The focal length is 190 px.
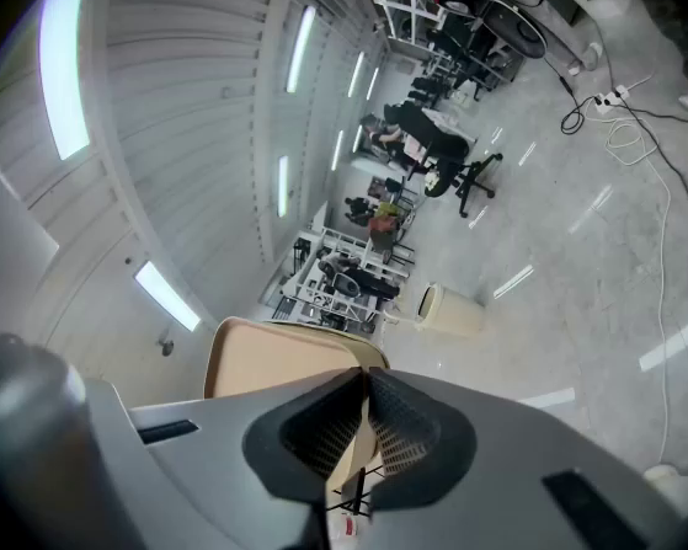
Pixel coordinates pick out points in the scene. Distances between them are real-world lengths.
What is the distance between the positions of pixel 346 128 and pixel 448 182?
4.292m

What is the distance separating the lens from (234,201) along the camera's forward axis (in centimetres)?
245.4

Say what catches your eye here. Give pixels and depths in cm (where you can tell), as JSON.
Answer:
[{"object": "trash bin", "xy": [452, 313], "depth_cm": 94.4}, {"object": "container", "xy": [275, 356]}]

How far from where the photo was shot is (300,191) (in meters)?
4.445

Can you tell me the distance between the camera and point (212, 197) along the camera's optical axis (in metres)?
2.015

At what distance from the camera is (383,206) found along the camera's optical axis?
4.285 metres

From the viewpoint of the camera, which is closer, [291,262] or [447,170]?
[447,170]

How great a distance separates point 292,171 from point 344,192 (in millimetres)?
1501

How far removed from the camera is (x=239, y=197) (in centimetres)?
251.8

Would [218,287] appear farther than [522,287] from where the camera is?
Yes

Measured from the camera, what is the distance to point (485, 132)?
139.1 centimetres

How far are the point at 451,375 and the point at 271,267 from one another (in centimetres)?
397.0

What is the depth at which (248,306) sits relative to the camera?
3.605 m

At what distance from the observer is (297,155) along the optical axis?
3542 millimetres

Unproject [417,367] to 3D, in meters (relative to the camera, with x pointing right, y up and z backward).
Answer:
(0.678, -0.875, -1.556)

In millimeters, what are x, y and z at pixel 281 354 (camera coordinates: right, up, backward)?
(-55, -68, -151)

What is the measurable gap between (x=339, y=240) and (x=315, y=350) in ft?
14.653

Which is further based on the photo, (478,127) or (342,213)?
(342,213)
